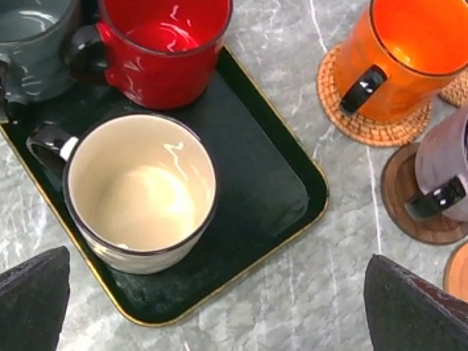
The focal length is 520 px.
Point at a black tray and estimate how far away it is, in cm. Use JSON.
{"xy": [272, 186], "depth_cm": 40.8}
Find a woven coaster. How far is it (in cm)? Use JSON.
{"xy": [368, 132], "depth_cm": 43.7}
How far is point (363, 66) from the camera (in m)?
0.38
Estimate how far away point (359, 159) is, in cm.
43.4
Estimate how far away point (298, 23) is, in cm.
46.4
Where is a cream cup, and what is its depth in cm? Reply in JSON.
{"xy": [140, 185], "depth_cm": 37.3}
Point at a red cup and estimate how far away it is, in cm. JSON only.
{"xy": [146, 50], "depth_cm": 32.5}
